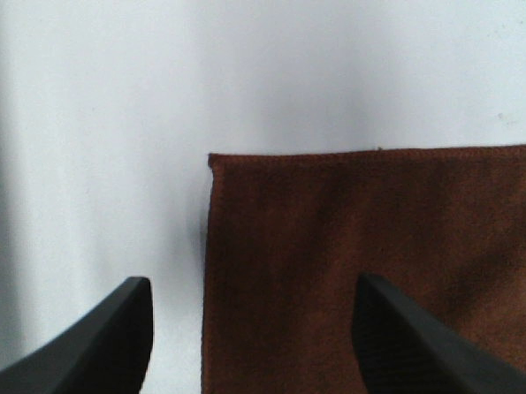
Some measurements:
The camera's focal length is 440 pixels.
**Question:** lateral offset of the plush brown towel seen at (439, 221) from the gripper fingers in mm?
**Answer:** right 81 mm

**Question:** Depth estimate for the plush brown towel seen at (439, 221), please. Use mm.
**Answer:** ~188 mm

